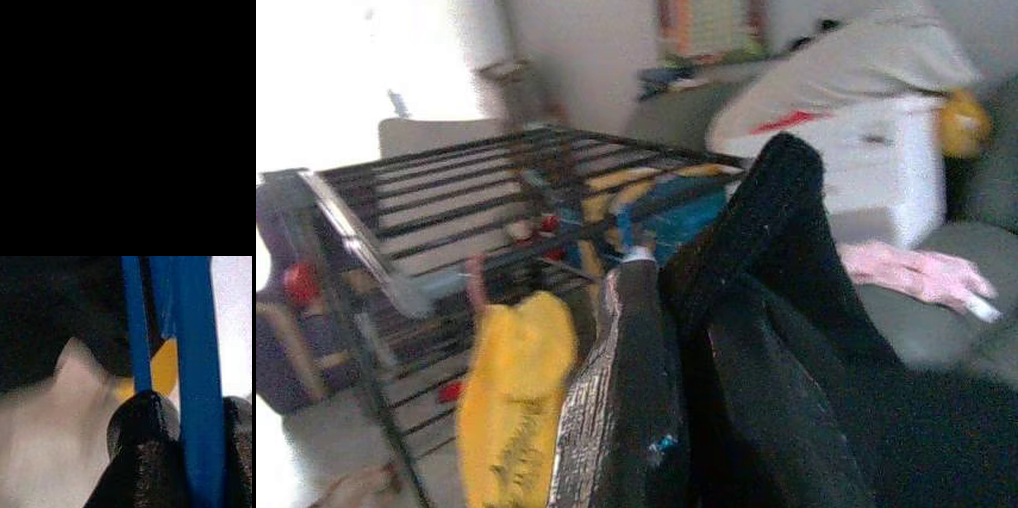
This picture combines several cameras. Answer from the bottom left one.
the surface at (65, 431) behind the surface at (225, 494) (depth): 33.8 inches.
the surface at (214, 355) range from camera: 2.9 inches.
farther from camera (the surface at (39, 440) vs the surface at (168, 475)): The surface at (39, 440).
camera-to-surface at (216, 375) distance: 2.8 inches.
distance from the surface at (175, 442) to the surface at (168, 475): 0.4 inches.
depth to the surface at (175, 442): 2.9 inches.
